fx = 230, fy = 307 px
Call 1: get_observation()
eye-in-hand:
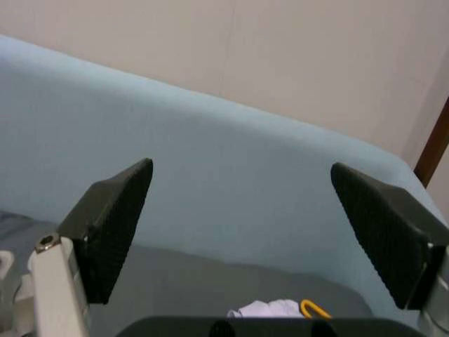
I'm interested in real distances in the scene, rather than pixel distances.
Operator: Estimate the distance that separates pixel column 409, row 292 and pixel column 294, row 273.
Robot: 0.742 metres
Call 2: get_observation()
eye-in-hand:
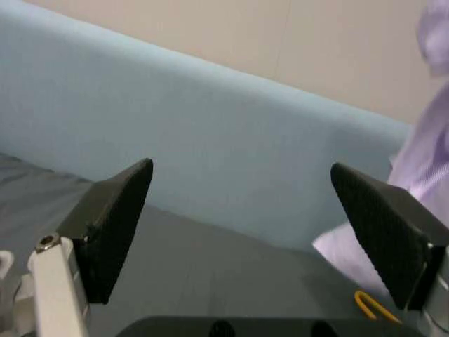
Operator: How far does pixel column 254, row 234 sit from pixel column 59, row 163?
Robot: 0.659 metres
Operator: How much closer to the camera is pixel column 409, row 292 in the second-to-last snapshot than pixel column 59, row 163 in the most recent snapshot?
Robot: 0.653 metres
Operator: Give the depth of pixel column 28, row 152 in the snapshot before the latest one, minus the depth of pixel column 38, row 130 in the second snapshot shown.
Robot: -0.096 metres
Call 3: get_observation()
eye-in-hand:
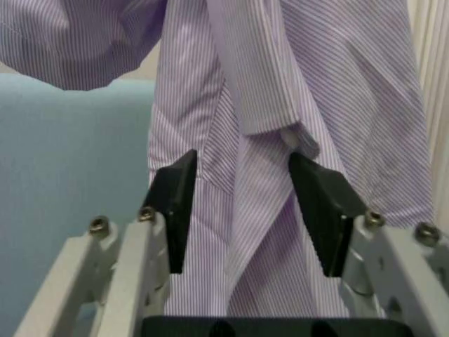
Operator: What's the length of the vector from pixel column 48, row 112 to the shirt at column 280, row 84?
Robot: 0.469 metres
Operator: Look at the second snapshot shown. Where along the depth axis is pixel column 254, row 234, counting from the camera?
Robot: 0.733 metres
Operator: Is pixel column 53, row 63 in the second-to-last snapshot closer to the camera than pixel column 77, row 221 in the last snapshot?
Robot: No
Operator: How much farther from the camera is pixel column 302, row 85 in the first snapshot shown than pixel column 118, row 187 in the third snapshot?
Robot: 0.252 metres
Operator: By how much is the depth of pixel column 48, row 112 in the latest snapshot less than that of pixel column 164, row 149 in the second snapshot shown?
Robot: 0.282 metres
